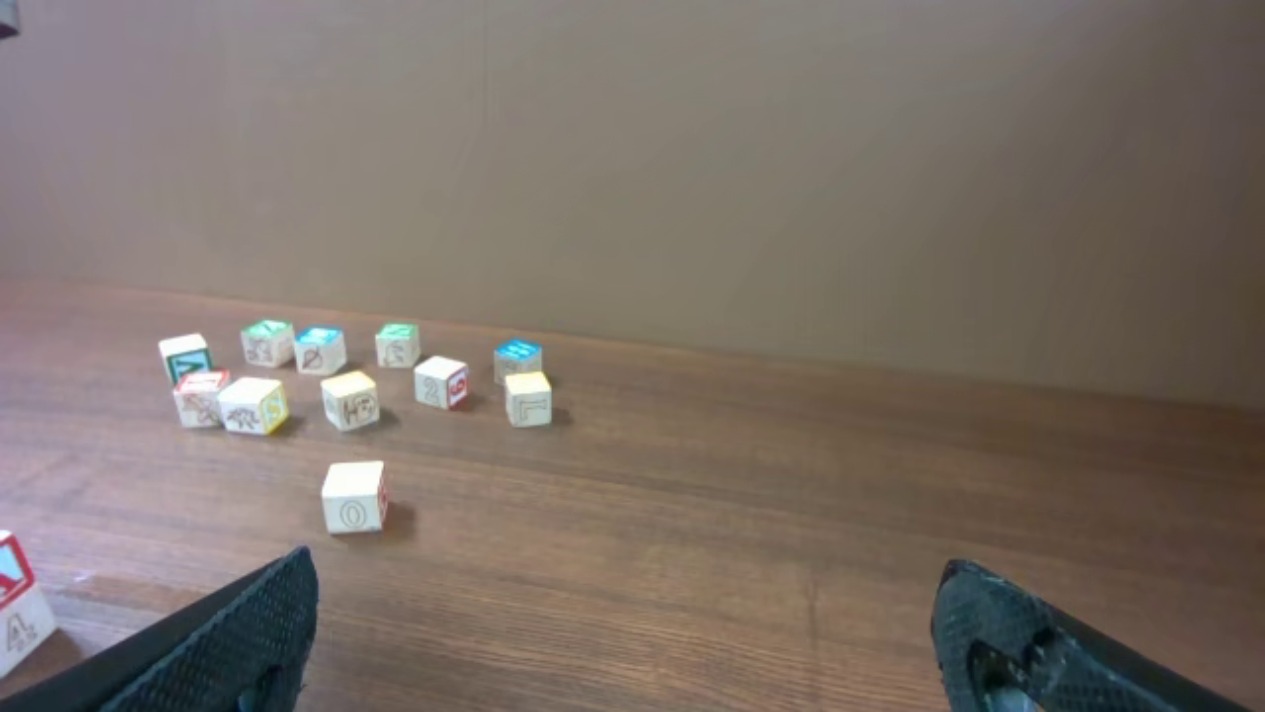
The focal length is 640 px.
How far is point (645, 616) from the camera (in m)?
0.327
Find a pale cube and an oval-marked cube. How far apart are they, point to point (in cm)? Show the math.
Pale cube: at (528, 394), depth ≈ 48.1 cm
Oval-marked cube: at (252, 406), depth ≈ 44.6 cm
Difference in the image plane ≈ 18.9 cm
Depth difference = 48.1 − 44.6 = 3.5 cm
Straight-line distance = √(difference in the image plane² + depth difference²) = √(18.9² + 3.5²) = 19.2 cm
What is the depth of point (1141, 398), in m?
0.587
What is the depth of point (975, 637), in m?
0.084
